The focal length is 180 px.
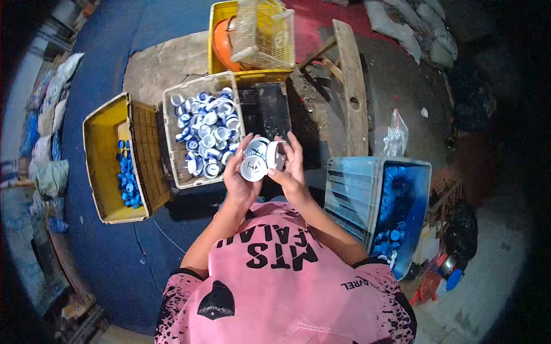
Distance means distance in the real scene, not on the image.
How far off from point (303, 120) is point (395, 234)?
43.84 inches

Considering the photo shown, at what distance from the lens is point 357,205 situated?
59.8cm

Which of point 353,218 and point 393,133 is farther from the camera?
point 393,133

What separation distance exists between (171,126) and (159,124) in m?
0.262

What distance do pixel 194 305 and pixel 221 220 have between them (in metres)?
0.214

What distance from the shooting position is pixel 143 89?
1162mm

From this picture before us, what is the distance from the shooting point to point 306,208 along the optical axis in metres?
0.354

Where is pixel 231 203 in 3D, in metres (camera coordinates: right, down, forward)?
(-0.084, 0.068, 0.378)

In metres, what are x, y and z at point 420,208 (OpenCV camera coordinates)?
(0.729, 0.174, 0.602)

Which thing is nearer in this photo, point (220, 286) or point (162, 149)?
point (220, 286)

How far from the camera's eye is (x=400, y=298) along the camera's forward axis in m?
0.195

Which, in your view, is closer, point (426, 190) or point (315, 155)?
point (426, 190)

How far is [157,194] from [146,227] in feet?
2.975

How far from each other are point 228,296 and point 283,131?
0.802m

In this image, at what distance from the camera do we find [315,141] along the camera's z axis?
145.6 centimetres

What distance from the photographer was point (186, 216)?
4.649ft

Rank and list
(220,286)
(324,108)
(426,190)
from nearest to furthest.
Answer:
(220,286) < (426,190) < (324,108)

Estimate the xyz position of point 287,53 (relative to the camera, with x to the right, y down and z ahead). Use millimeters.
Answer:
(95, -625, 765)

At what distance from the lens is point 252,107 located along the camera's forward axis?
868 mm

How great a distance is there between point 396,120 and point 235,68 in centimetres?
167.7

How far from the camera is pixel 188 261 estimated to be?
1.142ft

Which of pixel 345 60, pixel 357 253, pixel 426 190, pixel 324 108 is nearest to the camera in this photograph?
pixel 357 253

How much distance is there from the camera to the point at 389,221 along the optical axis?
70.7 centimetres
